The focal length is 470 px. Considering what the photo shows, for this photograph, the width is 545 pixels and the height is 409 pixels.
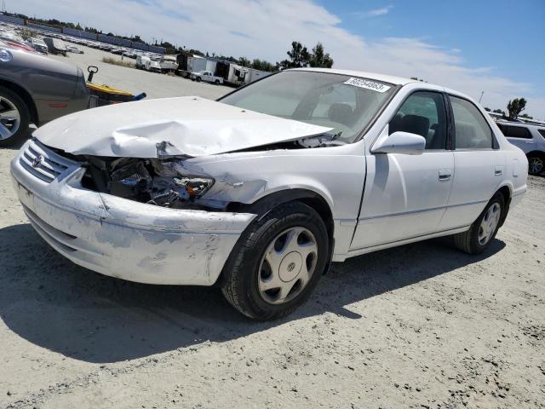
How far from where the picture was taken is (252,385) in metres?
2.34

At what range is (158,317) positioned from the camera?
278 cm

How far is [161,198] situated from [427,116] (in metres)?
2.51

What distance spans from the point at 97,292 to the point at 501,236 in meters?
5.22

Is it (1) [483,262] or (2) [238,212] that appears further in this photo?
(1) [483,262]

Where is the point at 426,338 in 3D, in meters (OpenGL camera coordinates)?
(1.03, -0.90, -3.12)

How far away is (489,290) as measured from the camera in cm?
418

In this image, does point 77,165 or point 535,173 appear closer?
point 77,165

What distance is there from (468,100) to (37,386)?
4.35m

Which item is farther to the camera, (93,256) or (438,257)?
(438,257)

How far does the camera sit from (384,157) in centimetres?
334

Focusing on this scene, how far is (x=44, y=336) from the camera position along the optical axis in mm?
2416

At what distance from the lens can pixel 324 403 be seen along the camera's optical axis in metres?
2.31

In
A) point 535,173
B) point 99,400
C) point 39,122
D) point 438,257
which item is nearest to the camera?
point 99,400

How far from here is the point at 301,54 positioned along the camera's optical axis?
6091 centimetres

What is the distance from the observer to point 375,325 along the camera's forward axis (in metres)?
3.16

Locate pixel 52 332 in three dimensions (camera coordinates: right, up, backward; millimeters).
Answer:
(-1157, -674, -2457)

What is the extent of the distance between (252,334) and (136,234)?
0.94 meters

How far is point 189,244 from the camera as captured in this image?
2436 millimetres

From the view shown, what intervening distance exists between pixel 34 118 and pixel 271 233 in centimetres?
477

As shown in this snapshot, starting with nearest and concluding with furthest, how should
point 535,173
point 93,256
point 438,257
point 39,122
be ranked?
point 93,256 < point 438,257 < point 39,122 < point 535,173

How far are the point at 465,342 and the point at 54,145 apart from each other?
2.93m

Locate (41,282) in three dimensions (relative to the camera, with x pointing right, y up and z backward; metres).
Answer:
(-1.44, -0.48, -2.91)
